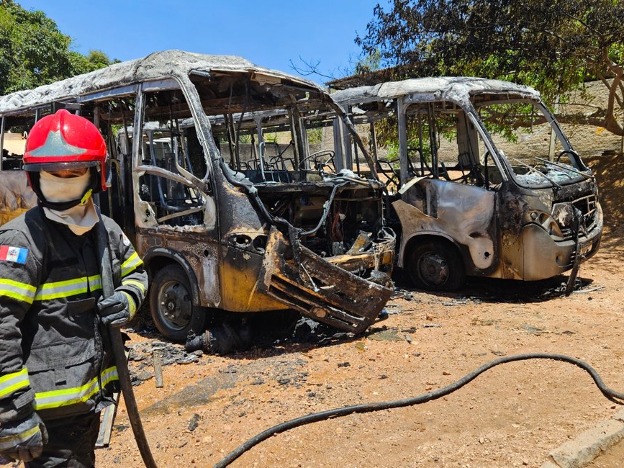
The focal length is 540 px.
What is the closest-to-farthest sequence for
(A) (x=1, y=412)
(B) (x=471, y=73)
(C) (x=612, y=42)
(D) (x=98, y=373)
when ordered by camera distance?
(A) (x=1, y=412)
(D) (x=98, y=373)
(C) (x=612, y=42)
(B) (x=471, y=73)

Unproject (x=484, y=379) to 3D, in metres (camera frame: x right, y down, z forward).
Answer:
(1.25, 1.05, 3.87)

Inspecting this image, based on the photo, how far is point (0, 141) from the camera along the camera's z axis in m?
7.23

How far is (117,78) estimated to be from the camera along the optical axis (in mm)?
5152

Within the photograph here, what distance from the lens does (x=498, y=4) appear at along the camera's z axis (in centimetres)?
939

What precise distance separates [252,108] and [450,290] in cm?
322

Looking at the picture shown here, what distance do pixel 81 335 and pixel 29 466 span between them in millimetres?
501

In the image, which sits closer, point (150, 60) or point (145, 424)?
point (145, 424)

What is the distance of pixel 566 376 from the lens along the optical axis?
3.82 meters

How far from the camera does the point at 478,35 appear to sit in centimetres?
981

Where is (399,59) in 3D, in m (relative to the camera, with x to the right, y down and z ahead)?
(1.83, -3.64, 11.23)

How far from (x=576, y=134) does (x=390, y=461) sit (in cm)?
1466

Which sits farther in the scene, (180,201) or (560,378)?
(180,201)

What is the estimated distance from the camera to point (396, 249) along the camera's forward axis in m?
6.76

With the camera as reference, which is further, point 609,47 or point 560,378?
point 609,47

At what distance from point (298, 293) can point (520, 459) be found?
2.10 m

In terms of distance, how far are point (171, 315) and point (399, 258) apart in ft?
9.73

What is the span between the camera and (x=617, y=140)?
564 inches

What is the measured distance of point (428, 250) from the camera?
6.58m

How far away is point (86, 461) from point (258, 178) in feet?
13.6

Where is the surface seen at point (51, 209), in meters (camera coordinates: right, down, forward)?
(-0.98, -0.09, 2.06)

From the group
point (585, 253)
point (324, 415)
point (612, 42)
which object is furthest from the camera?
point (612, 42)

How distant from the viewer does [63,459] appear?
208 cm
